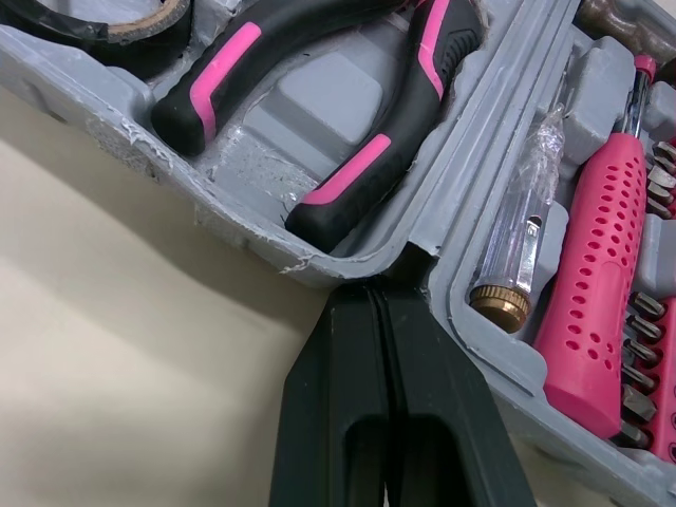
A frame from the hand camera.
### Give me the range from the camera to the open grey tool case seen at <138, 120>. Roughly is fine.
~0.08 m.

### Please tell me whether the spot at pixel <79, 379> or the spot at pixel <604, 311> is farther from the camera.
The spot at pixel <604, 311>.

### More than 0.06 m between the camera and the spot at pixel <210, 490>? (yes/no)
Yes.

### If you measured straight from the spot at pixel <284, 188> to the open grey tool case seen at <138, 120> with a ruler, what would you get? Roughly is fine.
~0.03 m.

### What is the distance between the camera and the spot at pixel <284, 188>? Roughly is fine.
~0.10 m.

### What's the camera depth reading for the spot at pixel <30, 270>? Roughly is fine.
~0.08 m.

### Less than 0.06 m from the camera: is that where the spot at pixel <53, 264> is? (yes/no)
No.

